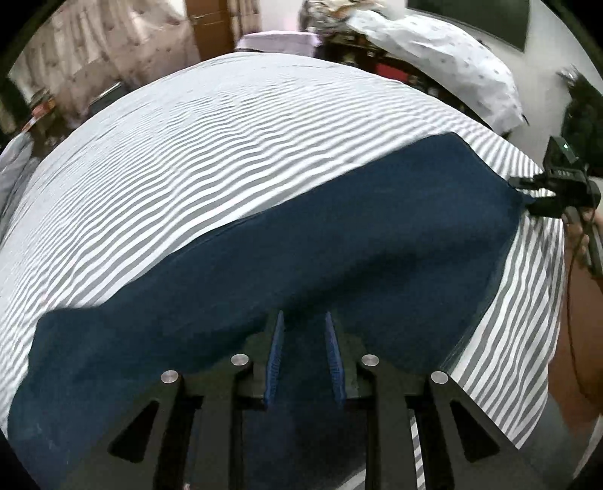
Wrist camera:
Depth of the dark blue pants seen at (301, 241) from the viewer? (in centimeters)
~17.5 cm

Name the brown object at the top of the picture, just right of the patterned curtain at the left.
A door

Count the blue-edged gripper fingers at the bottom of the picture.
Two

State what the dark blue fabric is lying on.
The dark blue fabric is lying on a grey and white striped sheet.

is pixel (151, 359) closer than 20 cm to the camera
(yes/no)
Yes

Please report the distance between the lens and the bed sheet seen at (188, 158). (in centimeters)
~26.8 cm

